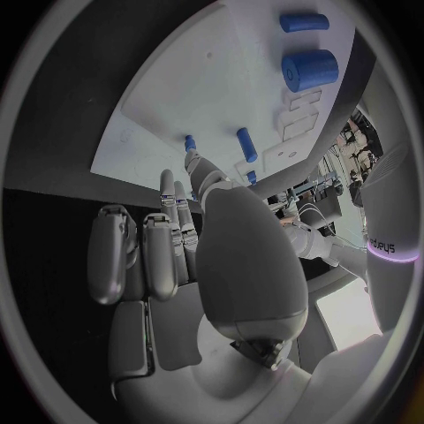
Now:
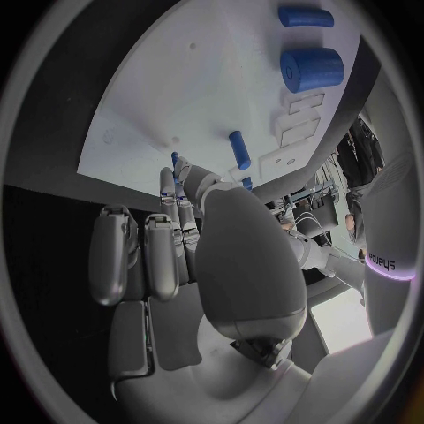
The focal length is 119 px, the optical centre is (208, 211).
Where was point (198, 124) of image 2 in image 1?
[209, 122]
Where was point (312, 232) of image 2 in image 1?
[315, 224]
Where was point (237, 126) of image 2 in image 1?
[243, 123]
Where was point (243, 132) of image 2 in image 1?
[249, 128]
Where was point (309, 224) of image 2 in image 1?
[312, 216]
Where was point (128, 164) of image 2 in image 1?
[142, 162]
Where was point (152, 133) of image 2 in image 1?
[168, 132]
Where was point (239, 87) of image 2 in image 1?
[246, 88]
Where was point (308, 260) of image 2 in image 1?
[312, 249]
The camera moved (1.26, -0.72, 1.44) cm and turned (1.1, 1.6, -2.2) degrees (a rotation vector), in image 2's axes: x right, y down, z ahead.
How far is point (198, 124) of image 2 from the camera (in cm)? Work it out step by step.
In image 1: (209, 122)
Lens distortion: too large to triangulate
Depth ≈ 12.1 cm
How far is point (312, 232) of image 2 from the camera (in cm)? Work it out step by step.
In image 1: (315, 224)
Lens distortion: too large to triangulate
Depth ≈ 107.4 cm
